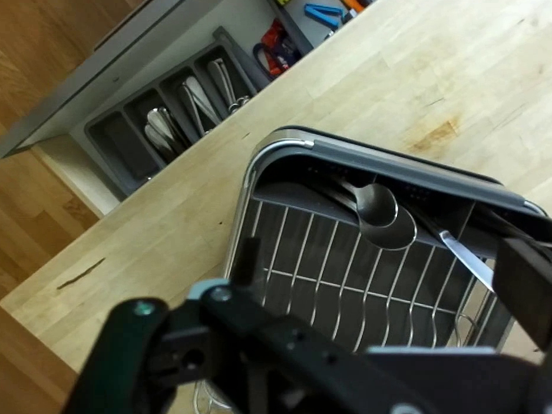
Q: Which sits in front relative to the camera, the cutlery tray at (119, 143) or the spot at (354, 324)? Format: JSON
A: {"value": "spot at (354, 324)"}
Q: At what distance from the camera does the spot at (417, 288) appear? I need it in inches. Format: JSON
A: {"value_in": 20.6}
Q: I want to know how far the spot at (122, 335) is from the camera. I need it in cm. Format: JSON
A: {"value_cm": 9.9}
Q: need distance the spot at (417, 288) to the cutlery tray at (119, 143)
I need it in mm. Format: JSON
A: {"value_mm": 504}
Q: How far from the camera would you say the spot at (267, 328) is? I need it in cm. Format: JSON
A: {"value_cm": 9.3}
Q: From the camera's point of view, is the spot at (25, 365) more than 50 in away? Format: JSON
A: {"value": true}
